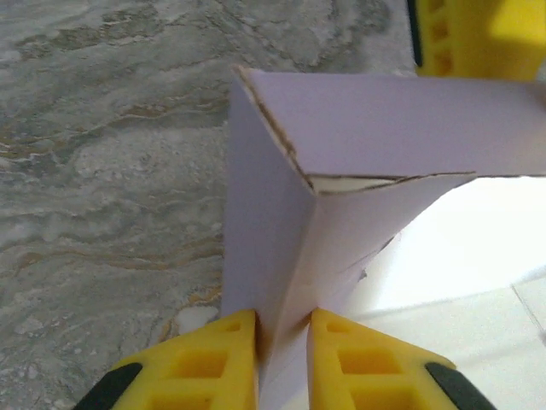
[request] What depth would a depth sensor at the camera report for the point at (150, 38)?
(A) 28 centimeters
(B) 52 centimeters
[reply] (A)
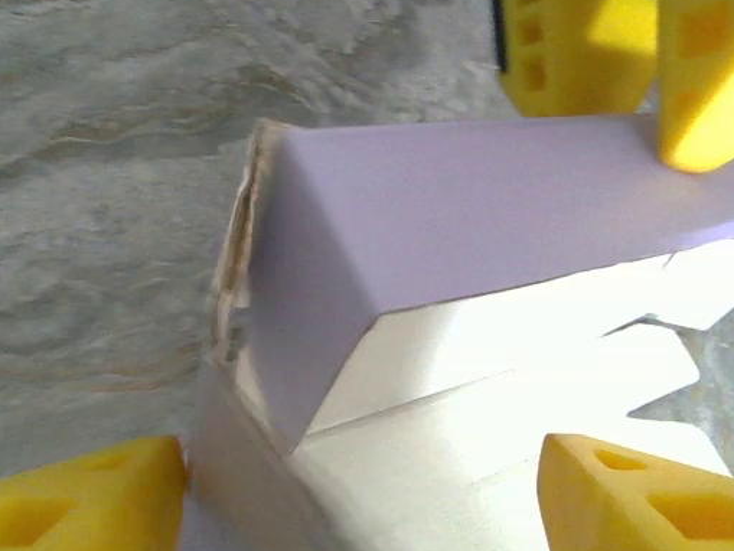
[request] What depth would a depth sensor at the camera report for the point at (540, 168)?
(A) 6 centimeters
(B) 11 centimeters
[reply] (B)
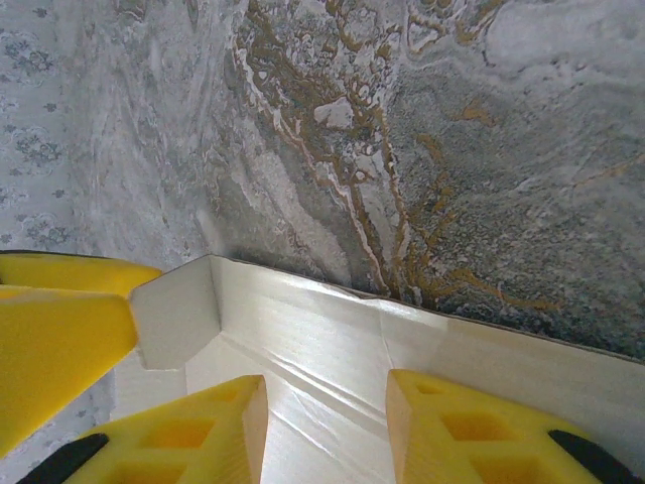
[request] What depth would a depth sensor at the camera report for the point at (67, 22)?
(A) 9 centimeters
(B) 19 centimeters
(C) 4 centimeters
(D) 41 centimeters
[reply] (D)
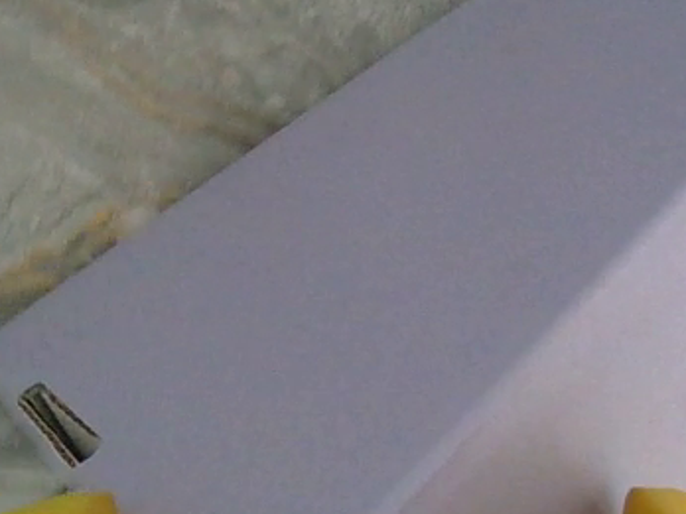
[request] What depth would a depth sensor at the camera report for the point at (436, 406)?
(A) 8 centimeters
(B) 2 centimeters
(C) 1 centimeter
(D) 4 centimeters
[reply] (A)
